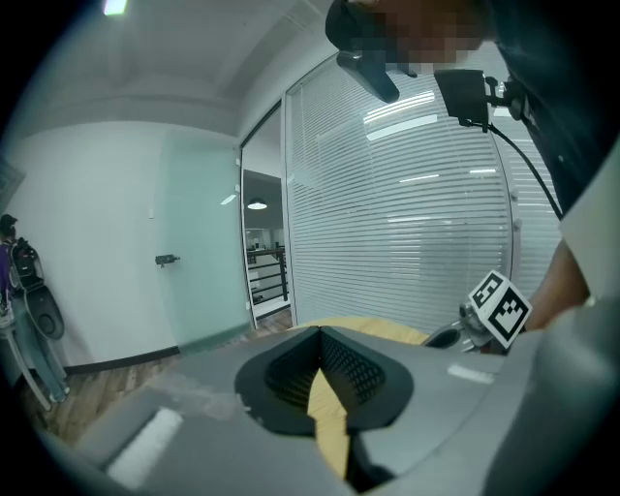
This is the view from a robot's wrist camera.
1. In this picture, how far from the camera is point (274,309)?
Approximately 201.9 centimetres.
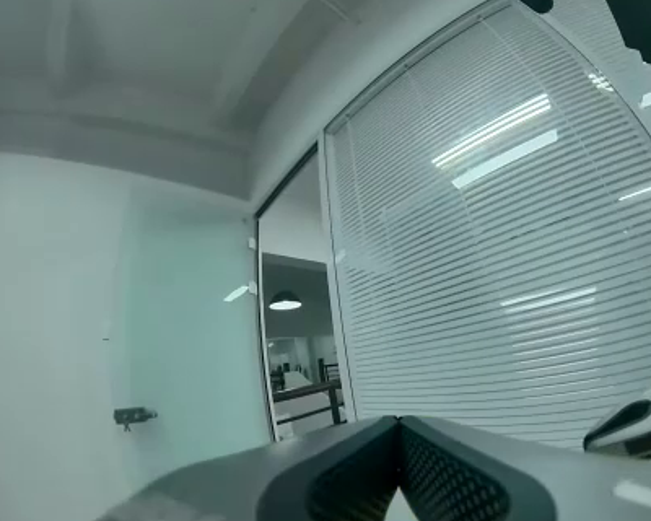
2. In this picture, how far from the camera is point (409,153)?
Approximately 81.8 centimetres.
